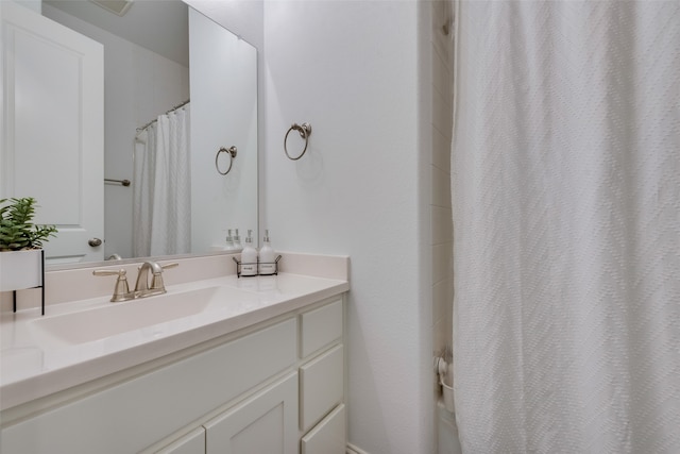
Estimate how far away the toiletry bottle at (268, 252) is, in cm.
120.1
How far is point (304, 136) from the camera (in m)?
1.17
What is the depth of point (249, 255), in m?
1.19
